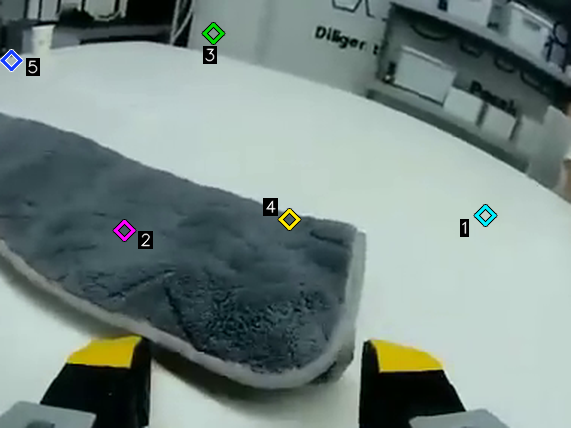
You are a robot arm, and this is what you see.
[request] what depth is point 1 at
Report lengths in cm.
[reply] 34.1 centimeters
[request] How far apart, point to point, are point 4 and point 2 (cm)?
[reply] 8.8 centimeters
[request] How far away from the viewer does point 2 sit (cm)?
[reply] 13.6 centimeters
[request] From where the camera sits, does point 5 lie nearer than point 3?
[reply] Yes
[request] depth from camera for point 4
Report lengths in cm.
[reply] 17.5 centimeters
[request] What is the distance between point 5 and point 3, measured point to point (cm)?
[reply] 215.0 centimeters
